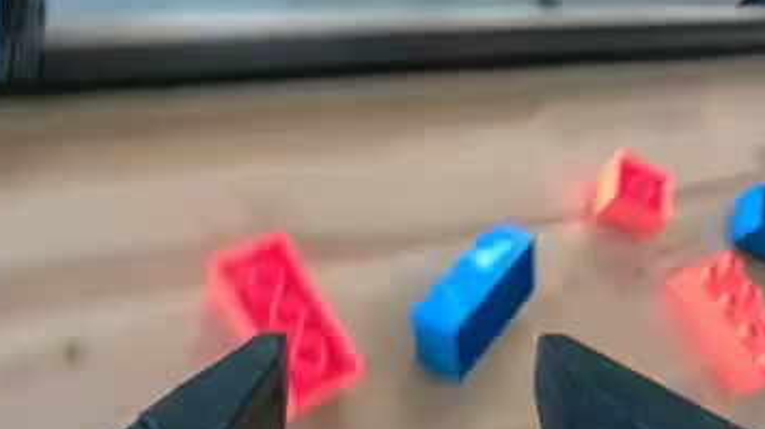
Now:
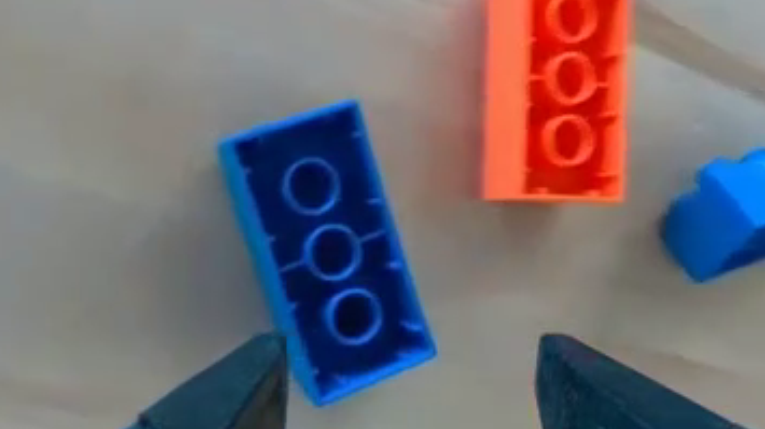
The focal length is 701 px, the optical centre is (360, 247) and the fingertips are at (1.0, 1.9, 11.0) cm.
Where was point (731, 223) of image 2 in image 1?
[442, 338]
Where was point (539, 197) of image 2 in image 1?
[309, 399]
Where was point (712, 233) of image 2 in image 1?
[439, 350]
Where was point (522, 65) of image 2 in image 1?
[251, 325]
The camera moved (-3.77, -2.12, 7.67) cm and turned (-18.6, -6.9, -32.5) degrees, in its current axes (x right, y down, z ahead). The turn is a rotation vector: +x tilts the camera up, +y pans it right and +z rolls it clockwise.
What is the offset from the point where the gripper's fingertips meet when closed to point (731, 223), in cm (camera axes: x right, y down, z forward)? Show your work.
Same point in image 1: (442, 338)
Lens distortion: small
With the camera's turn undone = (442, 338) rotated by (18.6, 6.9, 32.5) degrees = (526, 175)
Disparity in x = 526 - 731 = -205 px
Pixels from centre = 526 - 360 = 166 px
Depth = (focal length * move right - pixels from centre * move ahead) / disparity = (701 * (-3.77) - 166 * 7.67) / (-205) = (-2642.77 - 1273.22) / (-205) = -3915.99 / (-205) = 19.1 cm
Right of the camera = (x - centre x) * depth / focal length = (731 - 360) * 19.1 / 701 = 10.1 cm
Down from the camera = (y - centre y) * depth / focal length = (223 - 247) * 19.1 / 701 = -0.7 cm
Offset = (right, down, depth) - fingertips = (10.1, -0.7, 19.1) - (1.0, 1.9, 11.0) = (9.1, -2.6, 8.1) cm
Between the fingers? no
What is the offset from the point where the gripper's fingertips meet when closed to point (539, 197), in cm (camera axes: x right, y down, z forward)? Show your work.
Same point in image 1: (309, 399)
Lens distortion: small
With the camera's turn undone = (309, 399) rotated by (18.6, 6.9, 32.5) degrees = (380, 153)
Disparity in x = 380 - 539 = -159 px
Pixels from centre = 380 - 360 = 20 px
Depth = (focal length * move right - pixels from centre * move ahead) / disparity = (701 * (-3.77) - 20 * 7.67) / (-159) = (-2642.77 - 153.4) / (-159) = -2796.17 / (-159) = 17.6 cm
Right of the camera = (x - centre x) * depth / focal length = (539 - 360) * 17.6 / 701 = 4.5 cm
Down from the camera = (y - centre y) * depth / focal length = (197 - 247) * 17.6 / 701 = -1.3 cm
Offset = (right, down, depth) - fingertips = (4.5, -1.3, 17.6) - (1.0, 1.9, 11.0) = (3.5, -3.2, 6.6) cm
Between the fingers? no
